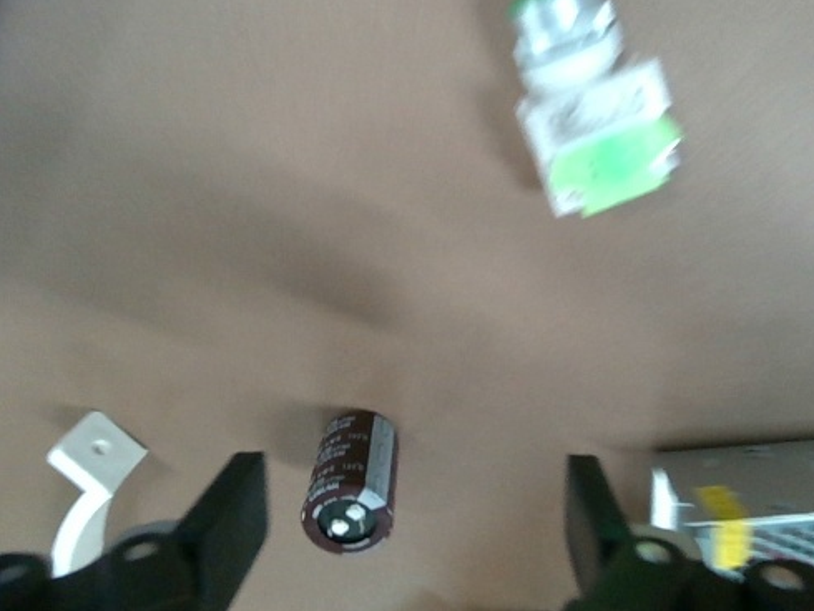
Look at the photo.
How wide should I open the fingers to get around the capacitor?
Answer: 2.8 centimeters
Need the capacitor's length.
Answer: 4.9 centimeters
